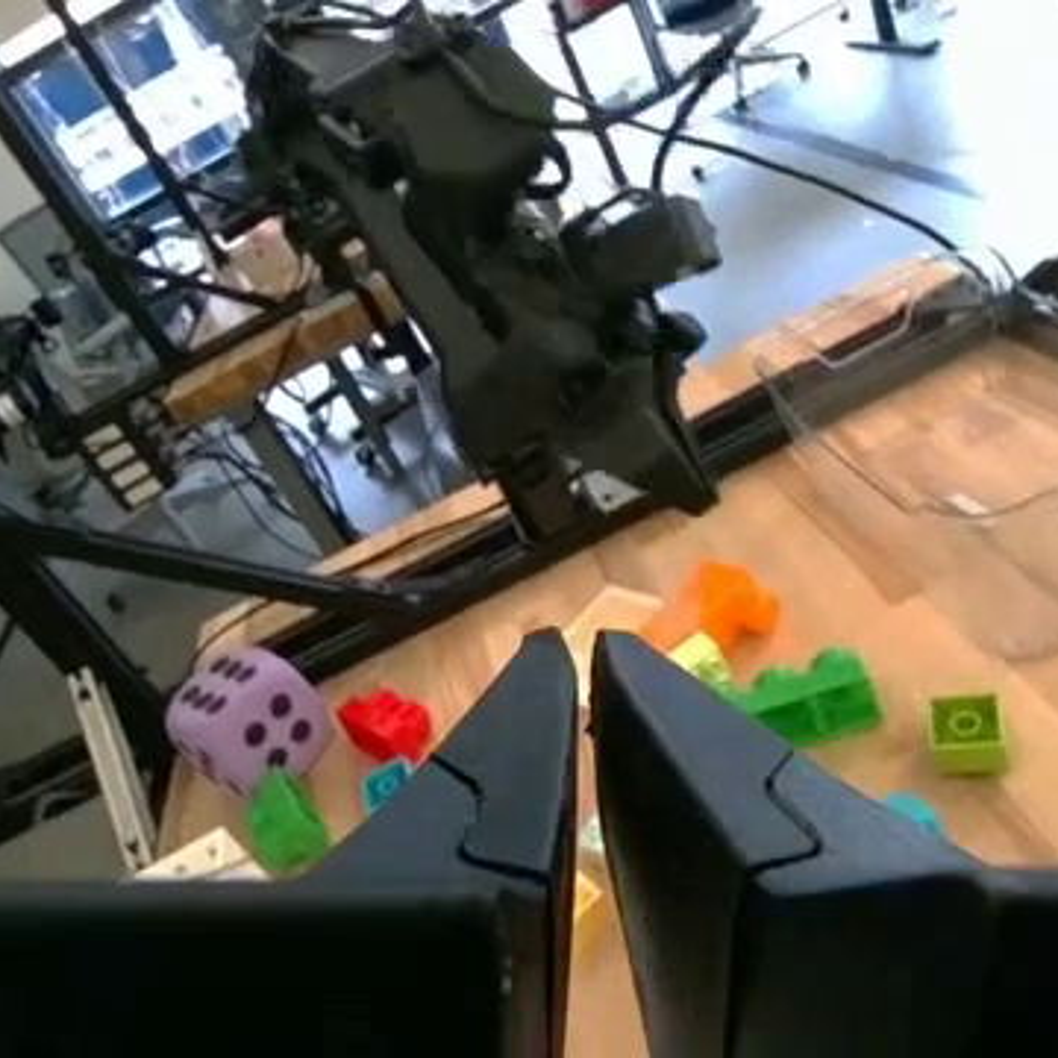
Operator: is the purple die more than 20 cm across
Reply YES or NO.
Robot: NO
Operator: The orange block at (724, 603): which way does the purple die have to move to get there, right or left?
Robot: Right
